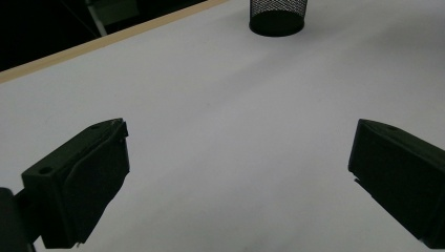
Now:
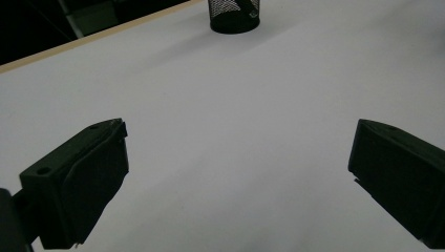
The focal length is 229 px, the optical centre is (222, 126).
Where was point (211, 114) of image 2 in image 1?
[262, 132]
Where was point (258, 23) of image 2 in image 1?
[302, 26]
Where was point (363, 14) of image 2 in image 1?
[422, 17]
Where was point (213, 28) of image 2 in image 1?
[252, 29]
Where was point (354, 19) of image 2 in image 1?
[412, 23]
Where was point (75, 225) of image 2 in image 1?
on the gripper
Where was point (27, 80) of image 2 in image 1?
[59, 80]
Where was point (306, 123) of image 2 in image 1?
hidden
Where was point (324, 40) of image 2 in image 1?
[380, 47]
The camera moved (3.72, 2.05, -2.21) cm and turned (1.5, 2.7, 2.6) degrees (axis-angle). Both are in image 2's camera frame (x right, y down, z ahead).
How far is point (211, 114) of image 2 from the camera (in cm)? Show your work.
Match in image 1: (262, 132)
Lens distortion: small
With the camera's turn undone = (262, 132) rotated by (-1.5, -2.7, -2.6) degrees = (251, 136)
Shift in x = 251 - 211 = 40 px
Pixels from centre = 251 - 222 = 29 px
Depth = (focal length * move right - pixels from centre * move ahead) / shift = (229 * 3.72 - 29 * (-2.21)) / 40 = (851.88 - (-64.09)) / 40 = 915.97 / 40 = 22.9 cm
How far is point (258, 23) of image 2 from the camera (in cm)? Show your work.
Match in image 1: (302, 26)
Lens distortion: small
With the camera's turn undone = (302, 26) rotated by (-1.5, -2.7, -2.6) degrees = (285, 31)
Shift in x = 285 - 258 = 27 px
Pixels from centre = 285 - 222 = 63 px
Depth = (focal length * move right - pixels from centre * move ahead) / shift = (229 * 3.72 - 63 * (-2.21)) / 27 = (851.88 - (-139.23)) / 27 = 991.11 / 27 = 36.7 cm
